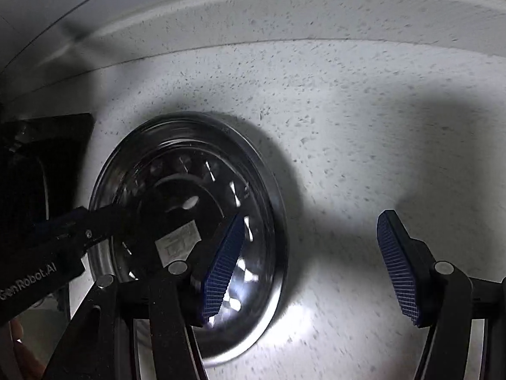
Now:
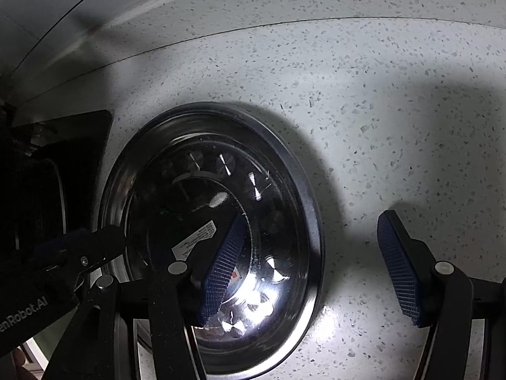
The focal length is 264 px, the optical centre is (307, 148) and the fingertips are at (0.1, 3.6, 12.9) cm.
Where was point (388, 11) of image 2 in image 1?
[338, 33]
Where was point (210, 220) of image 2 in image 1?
[192, 220]
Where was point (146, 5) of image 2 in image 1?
[127, 20]
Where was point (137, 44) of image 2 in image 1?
[119, 54]
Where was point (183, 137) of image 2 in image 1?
[170, 142]
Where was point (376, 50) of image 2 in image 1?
[323, 69]
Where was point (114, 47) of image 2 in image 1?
[97, 55]
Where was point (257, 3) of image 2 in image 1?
[222, 25]
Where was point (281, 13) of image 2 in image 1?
[243, 34]
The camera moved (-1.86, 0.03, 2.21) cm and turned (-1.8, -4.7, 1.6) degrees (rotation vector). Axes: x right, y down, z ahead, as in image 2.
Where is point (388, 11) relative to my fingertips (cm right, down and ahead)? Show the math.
Same point in image 1: (338, 33)
Lens distortion: too large to triangulate
Depth by eye ~ 14.5 cm
Right of the camera ~ 5.2 cm
Down from the camera ~ -8.7 cm
Offset = (right, down, depth) - fingertips = (5.2, -8.7, 14.5) - (0.1, 3.6, 12.9) = (5.1, -12.3, 1.6) cm
Would closing now pinch that exact spot? no
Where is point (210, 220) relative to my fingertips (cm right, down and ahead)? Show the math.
Same point in image 1: (192, 220)
Lens distortion: too large to triangulate
Depth by eye ~ 13.9 cm
Right of the camera ~ -5.5 cm
Down from the camera ~ 4.1 cm
Offset = (right, down, depth) - fingertips = (-5.5, 4.1, 13.9) - (0.1, 3.6, 12.9) = (-5.6, 0.5, 1.0) cm
Would closing now pinch that exact spot? no
